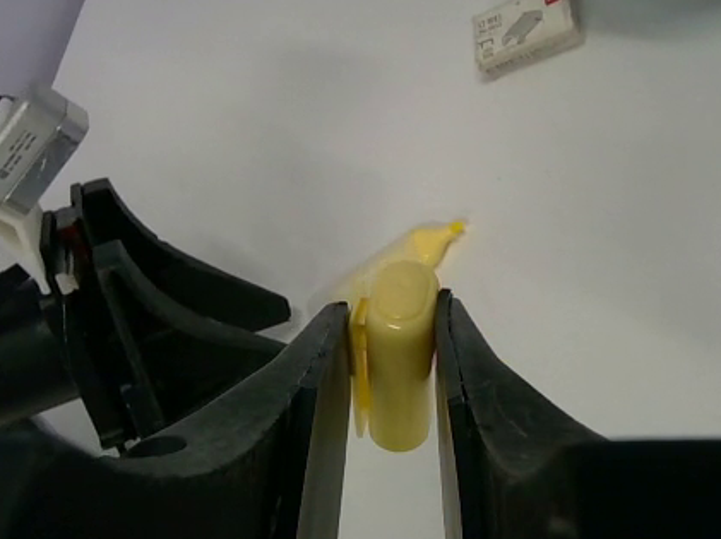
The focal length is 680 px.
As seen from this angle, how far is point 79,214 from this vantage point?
297mm

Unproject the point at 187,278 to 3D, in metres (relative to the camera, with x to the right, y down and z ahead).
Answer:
(-0.087, 0.004, 0.354)

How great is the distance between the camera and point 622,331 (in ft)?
0.91

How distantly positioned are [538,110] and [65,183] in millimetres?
445

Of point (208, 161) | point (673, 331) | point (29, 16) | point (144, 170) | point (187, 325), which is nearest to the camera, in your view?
point (673, 331)

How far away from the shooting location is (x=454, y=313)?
12.9cm

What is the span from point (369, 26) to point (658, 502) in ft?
1.33

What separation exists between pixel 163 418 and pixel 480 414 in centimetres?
22.6

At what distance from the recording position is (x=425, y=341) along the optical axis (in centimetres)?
11.4

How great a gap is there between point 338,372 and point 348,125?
0.31m

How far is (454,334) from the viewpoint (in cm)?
11.7

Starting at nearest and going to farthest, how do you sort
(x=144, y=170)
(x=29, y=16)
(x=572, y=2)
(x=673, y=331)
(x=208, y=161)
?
(x=673, y=331) → (x=572, y=2) → (x=208, y=161) → (x=144, y=170) → (x=29, y=16)

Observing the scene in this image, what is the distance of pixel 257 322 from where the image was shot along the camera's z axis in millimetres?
378

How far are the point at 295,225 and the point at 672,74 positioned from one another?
226 millimetres

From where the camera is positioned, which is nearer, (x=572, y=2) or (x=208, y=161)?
(x=572, y=2)

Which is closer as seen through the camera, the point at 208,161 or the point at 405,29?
the point at 405,29

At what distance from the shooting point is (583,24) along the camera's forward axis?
311 mm

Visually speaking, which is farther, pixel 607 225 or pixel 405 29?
pixel 405 29

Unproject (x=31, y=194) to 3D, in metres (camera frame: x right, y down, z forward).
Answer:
(-0.121, -0.028, 0.258)

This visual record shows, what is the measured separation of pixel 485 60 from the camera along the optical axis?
326 mm

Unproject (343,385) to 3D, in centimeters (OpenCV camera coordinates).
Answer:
(-0.2, 1.6, 9.6)

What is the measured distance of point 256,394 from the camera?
0.308 ft

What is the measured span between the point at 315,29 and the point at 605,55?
0.20 meters
